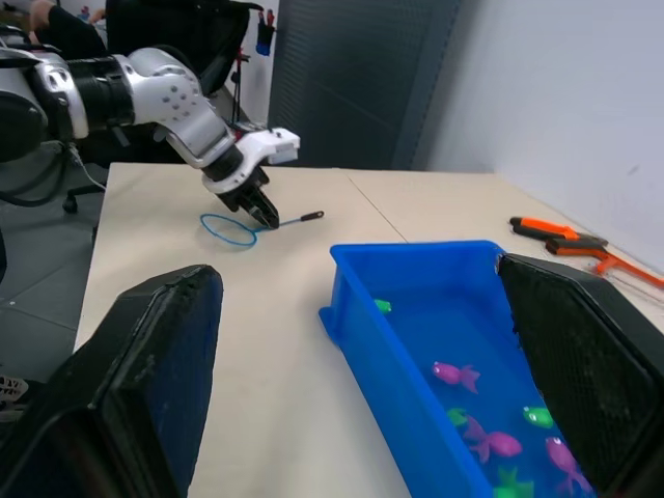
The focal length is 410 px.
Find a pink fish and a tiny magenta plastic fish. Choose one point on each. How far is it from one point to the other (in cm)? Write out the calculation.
Pink fish: pixel (503, 445), depth ≈ 28.2 cm
Tiny magenta plastic fish: pixel (464, 376), depth ≈ 34.3 cm
Offset across the image ≈ 3.1 cm
Depth offset = 34.3 - 28.2 = 6.1 cm
Straight-line distance = √(offset across the image² + depth offset²) = √(3.1² + 6.1²) = 6.8 cm
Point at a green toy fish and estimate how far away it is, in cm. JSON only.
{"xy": [458, 412], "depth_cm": 30.8}
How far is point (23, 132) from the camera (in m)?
0.310
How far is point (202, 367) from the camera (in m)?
0.081
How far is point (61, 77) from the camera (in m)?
0.328
